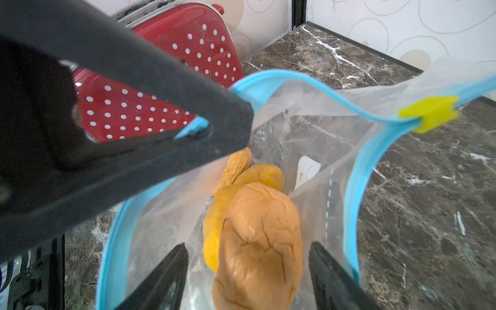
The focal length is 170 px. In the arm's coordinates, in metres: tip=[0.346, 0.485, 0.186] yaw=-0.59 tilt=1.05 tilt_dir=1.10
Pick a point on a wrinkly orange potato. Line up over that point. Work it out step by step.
Wrinkly orange potato: pixel (260, 268)
Where the gripper would land: (249, 253)
Error right in the image ≈ 0.006 m
Error up in the image ≈ -0.007 m
Image right, in the arm's axes = (cos(yaw), sin(yaw)) = (cos(-0.59), sin(-0.59)) = (0.831, -0.556)
Image up, in the arm's axes = (-sin(yaw), cos(yaw)) = (0.556, 0.831)
Move = error right * image right + error up * image up = 0.006 * (0.831, -0.556) + (-0.007) * (0.556, 0.831) = (0.001, -0.009) m
New position = tip + move = (0.346, 0.485) + (0.001, -0.009) = (0.347, 0.476) m
Length of the move = sqrt(0.001^2 + (-0.009)^2) = 0.009 m
Lined up to begin with (within 0.02 m)? 0.009 < 0.02, so yes
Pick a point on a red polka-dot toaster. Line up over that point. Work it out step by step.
Red polka-dot toaster: pixel (183, 27)
Where the gripper would land: (249, 253)
Error right in the image ≈ -0.082 m
Error up in the image ≈ 0.236 m
Image right, in the arm's axes = (cos(yaw), sin(yaw)) = (cos(-0.59), sin(-0.59)) = (0.831, -0.556)
Image up, in the arm's axes = (-sin(yaw), cos(yaw)) = (0.556, 0.831)
Move = error right * image right + error up * image up = -0.082 * (0.831, -0.556) + 0.236 * (0.556, 0.831) = (0.063, 0.242) m
New position = tip + move = (0.346, 0.485) + (0.063, 0.242) = (0.409, 0.727) m
Length of the move = sqrt(0.063^2 + 0.242^2) = 0.250 m
Lined up to begin with (within 0.02 m)? 0.250 >= 0.02, so no
